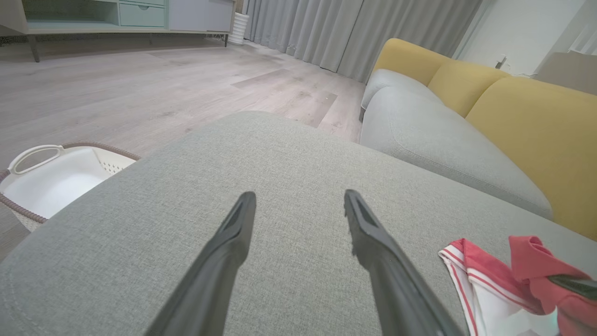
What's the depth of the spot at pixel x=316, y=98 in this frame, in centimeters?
~206.0cm
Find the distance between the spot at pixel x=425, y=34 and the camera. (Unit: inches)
~121.5in
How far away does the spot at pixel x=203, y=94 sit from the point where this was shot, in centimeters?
~141.3cm
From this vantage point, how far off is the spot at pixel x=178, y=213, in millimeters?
~225mm
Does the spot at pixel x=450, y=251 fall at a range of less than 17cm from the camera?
nope
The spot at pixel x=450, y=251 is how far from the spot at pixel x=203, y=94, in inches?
~59.5in
